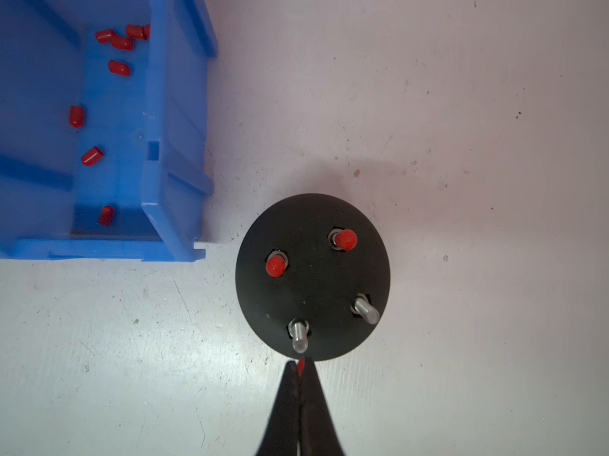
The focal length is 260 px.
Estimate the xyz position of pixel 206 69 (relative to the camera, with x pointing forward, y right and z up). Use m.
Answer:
(0.269, -0.104, 0.157)

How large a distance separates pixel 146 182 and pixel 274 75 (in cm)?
18.6

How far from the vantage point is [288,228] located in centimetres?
16.2

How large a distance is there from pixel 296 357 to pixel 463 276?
0.21 metres

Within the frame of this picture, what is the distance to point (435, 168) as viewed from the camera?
280 mm

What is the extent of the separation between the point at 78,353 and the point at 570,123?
1.888 feet

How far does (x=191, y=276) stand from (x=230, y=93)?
0.18m

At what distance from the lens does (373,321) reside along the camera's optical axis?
133 millimetres

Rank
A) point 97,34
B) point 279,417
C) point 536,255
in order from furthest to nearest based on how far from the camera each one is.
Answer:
point 536,255
point 97,34
point 279,417

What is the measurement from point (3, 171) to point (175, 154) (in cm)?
14.8

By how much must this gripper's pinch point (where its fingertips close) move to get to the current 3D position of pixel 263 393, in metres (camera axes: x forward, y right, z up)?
(0.165, -0.042, -0.108)

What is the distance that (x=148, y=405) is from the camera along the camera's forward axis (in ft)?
0.83

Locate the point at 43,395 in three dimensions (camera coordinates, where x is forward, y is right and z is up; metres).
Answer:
(0.249, -0.257, -0.154)

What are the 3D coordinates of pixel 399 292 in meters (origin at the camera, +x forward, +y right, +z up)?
(0.271, 0.100, -0.064)

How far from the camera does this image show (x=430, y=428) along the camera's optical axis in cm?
26.7

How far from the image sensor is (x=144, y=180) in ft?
0.50

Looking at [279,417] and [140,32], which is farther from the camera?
[140,32]

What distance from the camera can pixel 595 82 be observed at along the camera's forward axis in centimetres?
29.5

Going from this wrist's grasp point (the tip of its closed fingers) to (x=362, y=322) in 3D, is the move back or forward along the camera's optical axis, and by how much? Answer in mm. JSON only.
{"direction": "forward", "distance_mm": 62}

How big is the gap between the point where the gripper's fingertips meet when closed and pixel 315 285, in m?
0.06

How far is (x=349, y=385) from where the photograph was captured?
26.5 cm

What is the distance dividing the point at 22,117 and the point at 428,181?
0.38 meters

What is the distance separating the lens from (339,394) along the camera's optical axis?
10.40 inches

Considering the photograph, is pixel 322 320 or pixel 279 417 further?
pixel 322 320

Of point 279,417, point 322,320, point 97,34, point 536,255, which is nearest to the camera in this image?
point 279,417

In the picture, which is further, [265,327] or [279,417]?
[265,327]

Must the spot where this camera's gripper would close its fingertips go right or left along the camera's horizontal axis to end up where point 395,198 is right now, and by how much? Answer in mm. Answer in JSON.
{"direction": "right", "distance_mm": 98}
